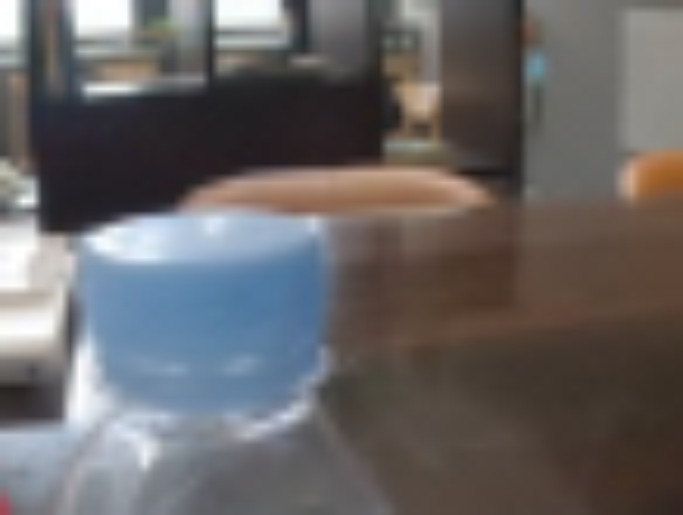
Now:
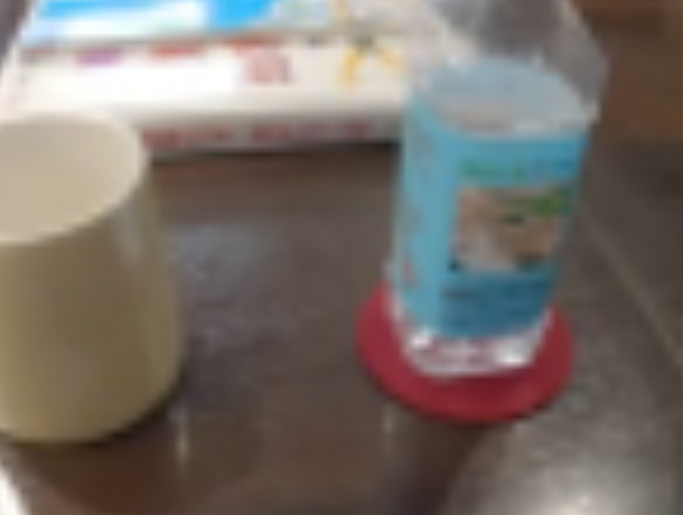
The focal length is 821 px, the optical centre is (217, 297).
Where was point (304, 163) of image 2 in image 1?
out of view
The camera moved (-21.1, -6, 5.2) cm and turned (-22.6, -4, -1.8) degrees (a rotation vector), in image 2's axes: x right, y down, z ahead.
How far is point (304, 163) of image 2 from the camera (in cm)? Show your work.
In image 1: out of view, so can't triangulate
Depth ≈ 42.6 cm
